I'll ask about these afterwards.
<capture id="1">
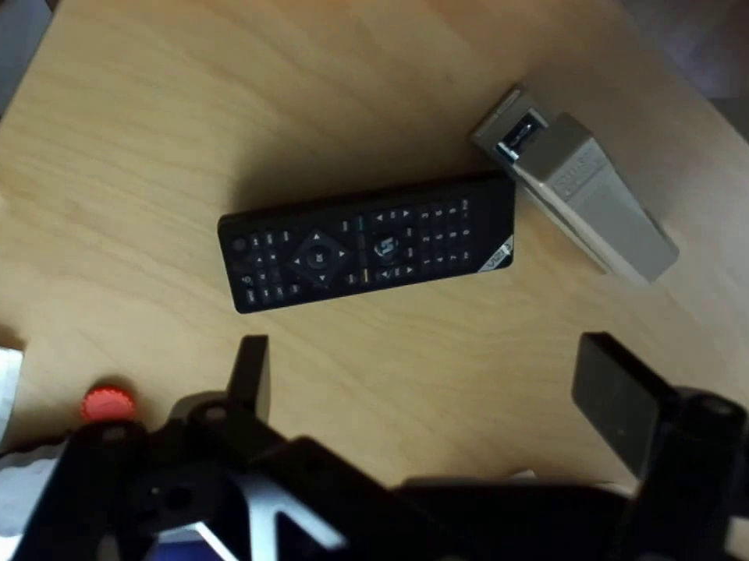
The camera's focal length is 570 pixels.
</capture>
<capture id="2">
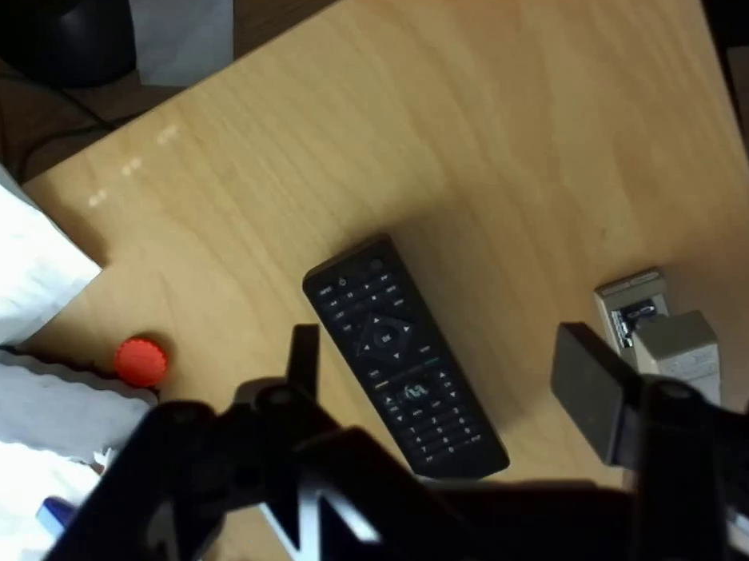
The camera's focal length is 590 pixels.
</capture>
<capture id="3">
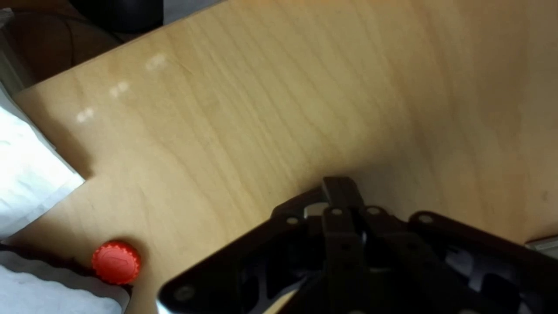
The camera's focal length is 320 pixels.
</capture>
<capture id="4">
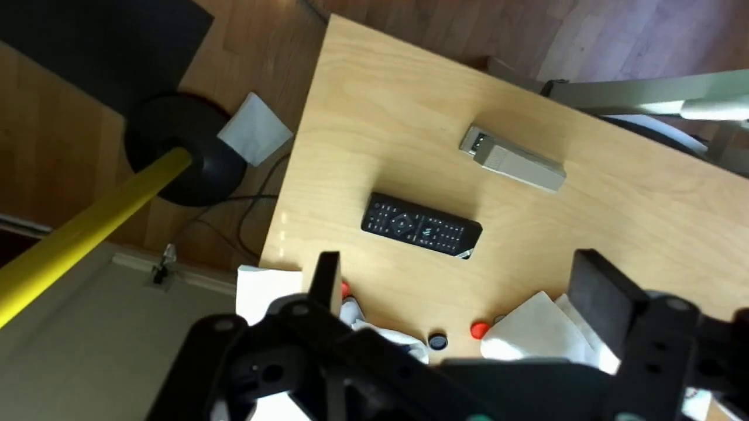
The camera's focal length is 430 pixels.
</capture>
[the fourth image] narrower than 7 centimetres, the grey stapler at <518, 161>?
yes
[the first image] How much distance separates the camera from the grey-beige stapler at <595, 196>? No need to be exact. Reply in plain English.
Somewhere near 28 centimetres.
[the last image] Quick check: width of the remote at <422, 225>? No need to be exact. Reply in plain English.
Probably around 6 centimetres.
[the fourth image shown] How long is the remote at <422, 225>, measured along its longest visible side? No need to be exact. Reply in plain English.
Around 16 centimetres, longest side.
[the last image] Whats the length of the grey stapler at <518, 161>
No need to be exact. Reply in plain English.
Around 14 centimetres long.
